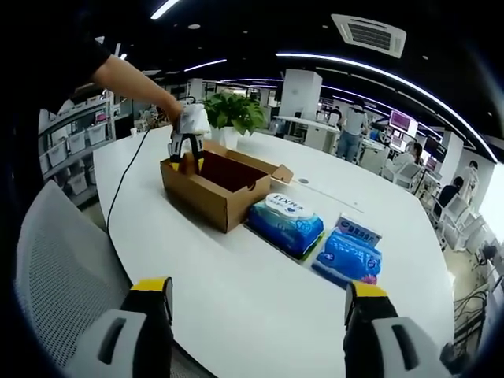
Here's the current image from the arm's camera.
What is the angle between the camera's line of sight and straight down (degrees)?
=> 60
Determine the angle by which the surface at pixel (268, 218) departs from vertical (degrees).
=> 18
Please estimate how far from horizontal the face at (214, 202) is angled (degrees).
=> 89
